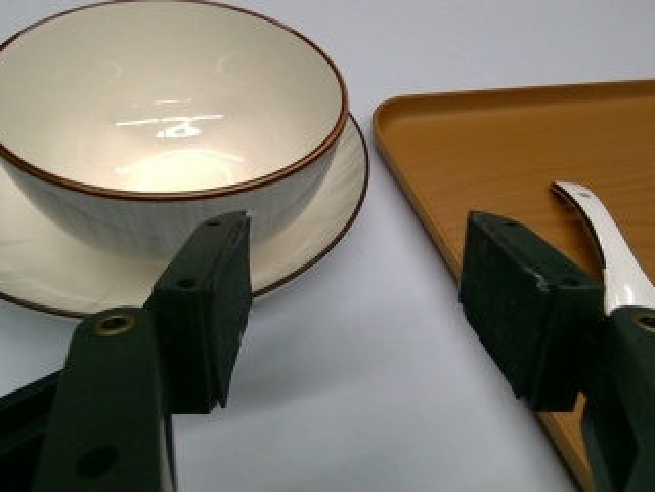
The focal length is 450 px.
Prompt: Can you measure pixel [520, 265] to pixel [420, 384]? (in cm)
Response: The distance is about 9.3 cm.

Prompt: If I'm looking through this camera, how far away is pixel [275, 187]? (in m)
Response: I'd say 0.128 m.

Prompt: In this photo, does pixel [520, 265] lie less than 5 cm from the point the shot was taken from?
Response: No.

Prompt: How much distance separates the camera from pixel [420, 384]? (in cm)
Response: That's 16.3 cm.

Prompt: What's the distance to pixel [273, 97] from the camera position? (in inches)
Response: Somewhere near 6.9 in.

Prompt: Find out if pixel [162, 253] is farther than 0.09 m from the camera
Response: Yes.

